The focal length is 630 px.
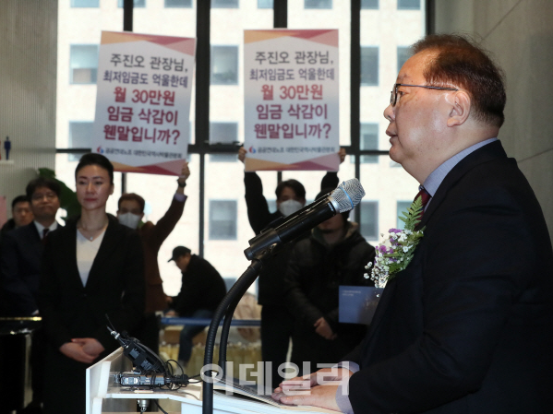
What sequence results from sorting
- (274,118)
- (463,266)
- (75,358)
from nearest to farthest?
1. (463,266)
2. (75,358)
3. (274,118)

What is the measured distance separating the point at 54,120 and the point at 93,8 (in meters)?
1.41

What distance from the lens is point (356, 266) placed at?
3791 millimetres

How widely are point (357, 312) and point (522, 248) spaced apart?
2368 mm

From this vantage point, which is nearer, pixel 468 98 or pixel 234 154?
pixel 468 98

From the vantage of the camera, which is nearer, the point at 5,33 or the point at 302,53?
the point at 302,53

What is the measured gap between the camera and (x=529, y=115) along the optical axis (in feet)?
11.2

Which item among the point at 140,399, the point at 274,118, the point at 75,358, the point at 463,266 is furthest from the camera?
the point at 274,118

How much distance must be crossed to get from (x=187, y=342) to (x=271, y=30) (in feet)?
9.43

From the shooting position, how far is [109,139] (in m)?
4.82

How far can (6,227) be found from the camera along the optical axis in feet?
17.8

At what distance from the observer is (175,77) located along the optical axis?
4.99 metres

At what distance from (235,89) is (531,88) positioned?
177 inches

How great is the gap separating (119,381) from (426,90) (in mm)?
954

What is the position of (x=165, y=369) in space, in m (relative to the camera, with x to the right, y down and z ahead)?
(-0.26, 0.38, 1.50)

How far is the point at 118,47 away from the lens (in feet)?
16.4

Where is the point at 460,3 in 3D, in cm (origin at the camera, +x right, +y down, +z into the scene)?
(169, -187, 582)

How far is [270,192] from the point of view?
7.23 m

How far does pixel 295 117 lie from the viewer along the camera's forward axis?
4.99m

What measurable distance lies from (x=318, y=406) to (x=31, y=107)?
6.81 metres

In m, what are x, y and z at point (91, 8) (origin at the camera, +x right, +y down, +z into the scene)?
(-2.20, -2.37, 7.55)

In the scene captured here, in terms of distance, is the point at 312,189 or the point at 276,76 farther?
the point at 312,189

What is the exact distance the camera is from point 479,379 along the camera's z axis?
3.73ft
